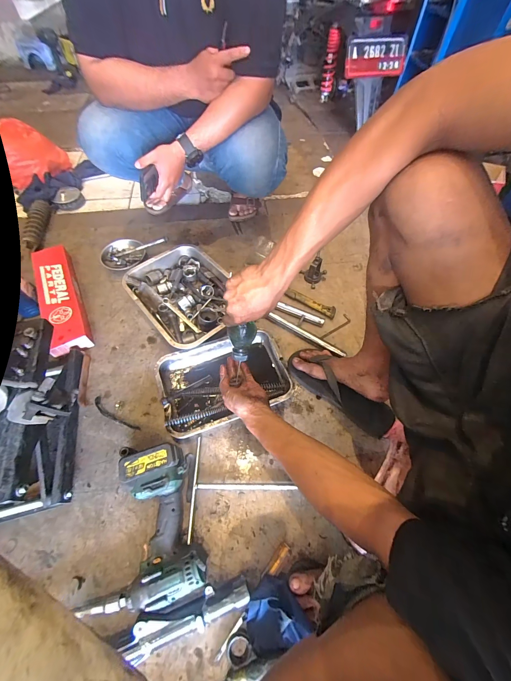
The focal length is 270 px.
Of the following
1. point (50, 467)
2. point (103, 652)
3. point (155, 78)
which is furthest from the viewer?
point (155, 78)

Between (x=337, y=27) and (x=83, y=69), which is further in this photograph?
(x=337, y=27)

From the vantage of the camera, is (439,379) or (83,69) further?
(83,69)

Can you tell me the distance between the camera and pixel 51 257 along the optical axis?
890 mm

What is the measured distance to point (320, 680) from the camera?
159mm

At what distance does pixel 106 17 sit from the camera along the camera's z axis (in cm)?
63.8

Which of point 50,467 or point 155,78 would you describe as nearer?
point 50,467

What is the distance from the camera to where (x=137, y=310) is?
0.816 m

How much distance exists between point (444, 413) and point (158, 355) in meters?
0.639

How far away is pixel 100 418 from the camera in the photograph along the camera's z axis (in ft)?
2.101

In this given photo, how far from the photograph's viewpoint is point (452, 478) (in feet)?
1.020

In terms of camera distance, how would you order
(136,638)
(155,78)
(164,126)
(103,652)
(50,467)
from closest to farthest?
1. (103,652)
2. (136,638)
3. (50,467)
4. (155,78)
5. (164,126)

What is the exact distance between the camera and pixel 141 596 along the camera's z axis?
42.7 cm

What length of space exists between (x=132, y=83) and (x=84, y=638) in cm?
99.2

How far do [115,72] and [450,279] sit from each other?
0.924m

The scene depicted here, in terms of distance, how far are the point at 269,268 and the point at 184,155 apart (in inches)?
21.13

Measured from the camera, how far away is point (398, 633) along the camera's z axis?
186 millimetres

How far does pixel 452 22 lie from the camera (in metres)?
1.123

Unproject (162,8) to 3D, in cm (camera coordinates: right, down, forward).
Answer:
(-21.9, -78.0, 62.4)

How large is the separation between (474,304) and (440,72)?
0.210 metres

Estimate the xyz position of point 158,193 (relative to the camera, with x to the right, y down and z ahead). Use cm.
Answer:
(-26.9, -40.8, 73.4)

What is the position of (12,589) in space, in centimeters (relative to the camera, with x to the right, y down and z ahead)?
(-6.8, 7.0, 7.4)

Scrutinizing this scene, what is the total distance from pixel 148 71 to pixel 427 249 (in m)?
0.851
